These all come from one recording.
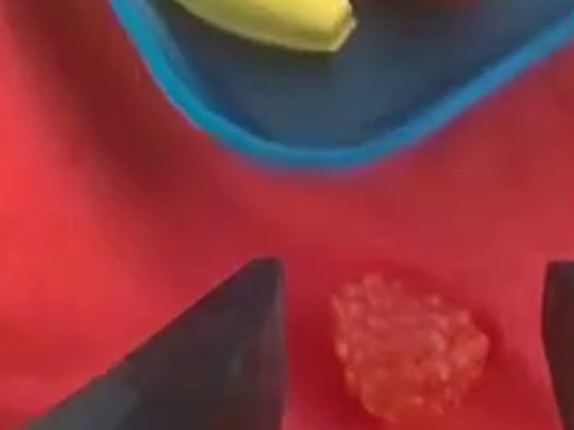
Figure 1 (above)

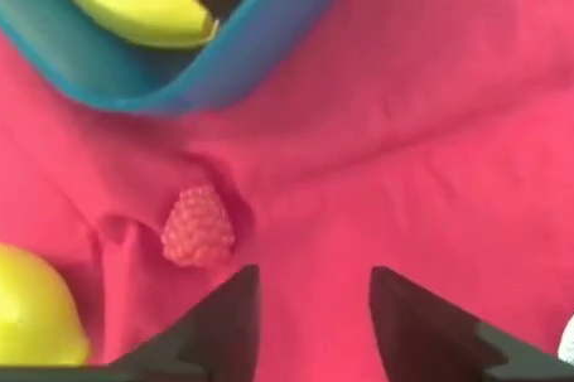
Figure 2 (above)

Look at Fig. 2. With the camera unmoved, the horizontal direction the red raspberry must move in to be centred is right.
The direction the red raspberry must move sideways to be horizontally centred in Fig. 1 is left.
